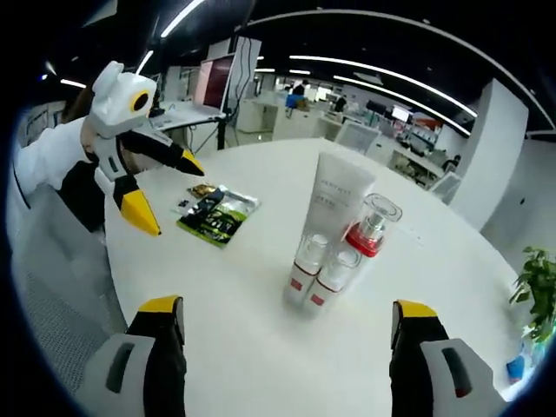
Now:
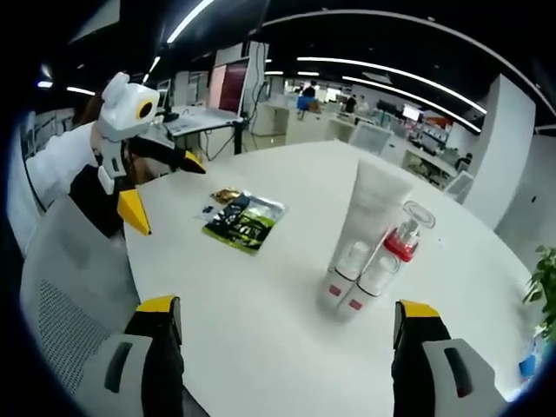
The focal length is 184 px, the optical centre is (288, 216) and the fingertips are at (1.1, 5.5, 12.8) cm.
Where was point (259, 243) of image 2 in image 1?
[229, 237]
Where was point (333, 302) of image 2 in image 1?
[296, 297]
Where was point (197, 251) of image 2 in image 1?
[170, 244]
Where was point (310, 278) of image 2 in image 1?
[278, 272]
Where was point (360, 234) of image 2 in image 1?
[322, 227]
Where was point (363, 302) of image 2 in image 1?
[325, 298]
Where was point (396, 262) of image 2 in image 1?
[357, 257]
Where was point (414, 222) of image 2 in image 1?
[378, 216]
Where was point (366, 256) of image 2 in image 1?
[325, 250]
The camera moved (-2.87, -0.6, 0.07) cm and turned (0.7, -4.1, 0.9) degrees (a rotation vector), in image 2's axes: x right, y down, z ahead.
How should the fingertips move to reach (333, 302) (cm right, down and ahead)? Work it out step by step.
Same point in image 1: (296, 297)
Lens distortion: too large to triangulate
Estimated depth ≈ 20.7 cm
Right of the camera ≈ 5.5 cm
Down from the camera ≈ 10.7 cm
Offset = (right, down, depth) − fingertips = (5.5, 10.7, 20.7) − (1.1, 5.5, 12.8) = (4.4, 5.2, 7.9) cm
Between the fingers? no
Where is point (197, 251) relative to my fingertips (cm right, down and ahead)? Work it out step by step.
Same point in image 1: (170, 244)
Lens distortion: too large to triangulate
Estimated depth ≈ 27.9 cm
Right of the camera ≈ -15.4 cm
Down from the camera ≈ 5.8 cm
Offset = (right, down, depth) − fingertips = (-15.4, 5.8, 27.9) − (1.1, 5.5, 12.8) = (-16.5, 0.3, 15.1) cm
Between the fingers? no
